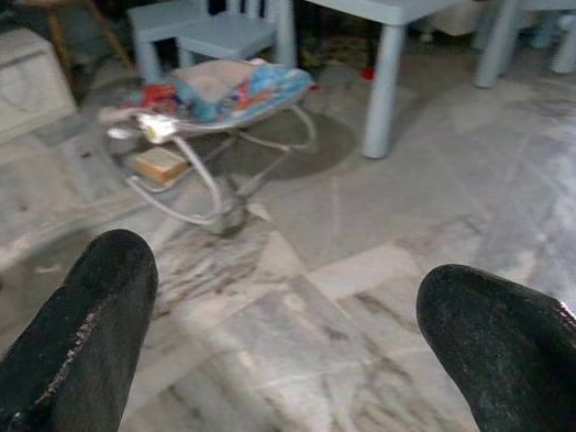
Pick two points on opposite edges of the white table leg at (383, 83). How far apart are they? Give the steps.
True size: about 39.3 cm
Edges: (373, 158), (392, 25)
Apparent size = sqrt((392 - 373)^2 + (158 - 25)^2) = 134 px
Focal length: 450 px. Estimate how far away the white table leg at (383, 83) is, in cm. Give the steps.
Depth = focal length * true size / apparent size = 450 * 39.3 / 134 = 132.0 cm
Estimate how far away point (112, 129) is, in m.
1.309
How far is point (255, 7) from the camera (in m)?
1.568
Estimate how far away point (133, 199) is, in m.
1.363
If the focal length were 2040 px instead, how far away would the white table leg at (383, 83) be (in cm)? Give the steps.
Depth = focal length * true size / apparent size = 2040 * 39.3 / 134 = 598.3 cm
